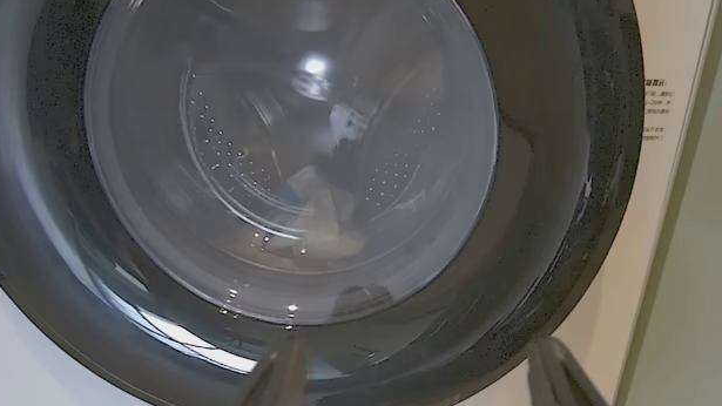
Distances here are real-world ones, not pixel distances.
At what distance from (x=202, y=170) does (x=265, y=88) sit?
8.2cm

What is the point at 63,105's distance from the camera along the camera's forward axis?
0.420 metres

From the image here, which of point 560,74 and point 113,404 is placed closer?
point 560,74

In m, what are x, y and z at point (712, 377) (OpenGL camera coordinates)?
(0.348, -0.172, -0.520)

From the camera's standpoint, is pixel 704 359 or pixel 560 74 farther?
pixel 704 359

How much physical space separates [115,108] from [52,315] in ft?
0.538

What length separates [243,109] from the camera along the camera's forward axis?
438mm

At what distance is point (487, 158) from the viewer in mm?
424

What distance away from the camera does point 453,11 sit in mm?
394

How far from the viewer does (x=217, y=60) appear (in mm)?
425

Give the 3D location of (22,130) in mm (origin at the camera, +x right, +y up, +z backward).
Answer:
(-224, 47, -410)

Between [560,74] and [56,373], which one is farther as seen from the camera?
[56,373]

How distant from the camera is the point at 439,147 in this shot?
43.2 cm

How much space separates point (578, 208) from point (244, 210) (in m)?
0.255

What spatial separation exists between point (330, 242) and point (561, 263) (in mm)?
183

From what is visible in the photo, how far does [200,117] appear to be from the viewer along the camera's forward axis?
1.449ft

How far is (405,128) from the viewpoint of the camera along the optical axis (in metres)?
0.431

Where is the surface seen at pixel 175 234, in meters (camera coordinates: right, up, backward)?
(-0.147, -0.027, -0.476)

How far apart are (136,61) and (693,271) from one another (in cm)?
47.1

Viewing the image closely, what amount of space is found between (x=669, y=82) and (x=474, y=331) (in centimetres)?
23.7

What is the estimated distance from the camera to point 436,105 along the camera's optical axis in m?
0.421
